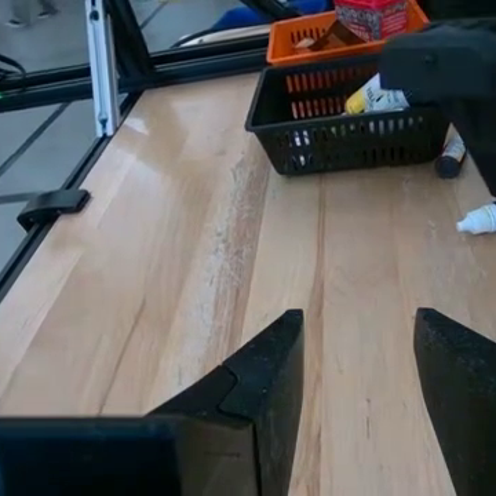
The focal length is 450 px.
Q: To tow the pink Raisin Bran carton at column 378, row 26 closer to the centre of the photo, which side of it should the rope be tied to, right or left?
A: Left
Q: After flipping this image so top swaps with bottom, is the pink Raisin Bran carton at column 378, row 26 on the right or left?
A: Right
